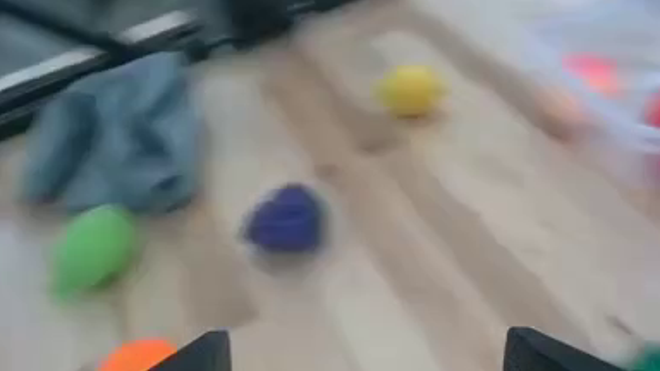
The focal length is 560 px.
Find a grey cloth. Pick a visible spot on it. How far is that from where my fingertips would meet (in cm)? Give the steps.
Where the fingertips would meet: pixel (370, 349), depth ≈ 10.9 cm
Grey cloth: pixel (114, 136), depth ≈ 47.6 cm
Forward = object depth − fingertip depth = 47.6 − 10.9 = 36.7 cm
Right of the fingertips ≈ -18.3 cm
Down from the fingertips ≈ -11.9 cm
Total distance = √(forward² + right² + down²) = √(36.7² + (-18.3)² + (-11.9)²) = 42.7 cm
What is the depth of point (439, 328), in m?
0.350
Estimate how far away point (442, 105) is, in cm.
50.5
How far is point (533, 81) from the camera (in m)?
0.502
